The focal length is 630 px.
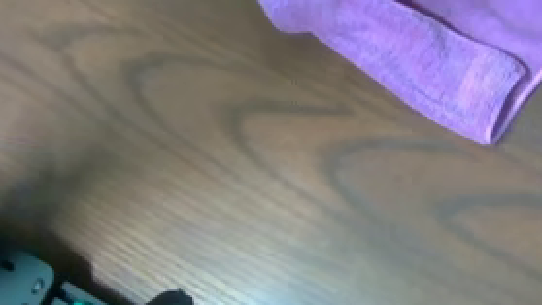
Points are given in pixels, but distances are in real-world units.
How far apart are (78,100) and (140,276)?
17.7 centimetres

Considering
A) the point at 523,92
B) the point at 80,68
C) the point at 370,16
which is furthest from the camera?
the point at 80,68

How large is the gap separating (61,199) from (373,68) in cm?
28.4

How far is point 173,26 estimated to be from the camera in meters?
0.592

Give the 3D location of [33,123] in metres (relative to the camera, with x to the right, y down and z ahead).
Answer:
(-0.204, -0.028, 0.615)

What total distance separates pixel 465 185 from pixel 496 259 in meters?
0.057

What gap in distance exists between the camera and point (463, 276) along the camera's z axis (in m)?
0.429

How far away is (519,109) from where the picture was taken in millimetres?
447

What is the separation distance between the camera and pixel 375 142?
0.484 meters

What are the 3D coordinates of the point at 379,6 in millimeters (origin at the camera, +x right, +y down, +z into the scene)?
(87, -116, 490)

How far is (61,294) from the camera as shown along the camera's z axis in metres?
0.527

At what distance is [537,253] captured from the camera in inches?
16.27

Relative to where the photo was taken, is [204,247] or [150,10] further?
[150,10]

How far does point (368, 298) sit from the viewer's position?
0.451 m

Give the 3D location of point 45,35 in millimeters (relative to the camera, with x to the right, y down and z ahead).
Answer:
(-206, -112, 644)

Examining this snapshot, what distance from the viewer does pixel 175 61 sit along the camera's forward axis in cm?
57.8

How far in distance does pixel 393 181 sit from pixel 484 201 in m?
0.070

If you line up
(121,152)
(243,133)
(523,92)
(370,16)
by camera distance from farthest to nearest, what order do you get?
(121,152), (243,133), (370,16), (523,92)

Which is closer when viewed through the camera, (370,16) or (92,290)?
(370,16)

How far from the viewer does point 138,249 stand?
535 mm

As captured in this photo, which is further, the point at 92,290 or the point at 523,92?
the point at 92,290

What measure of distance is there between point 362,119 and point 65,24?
12.38 inches
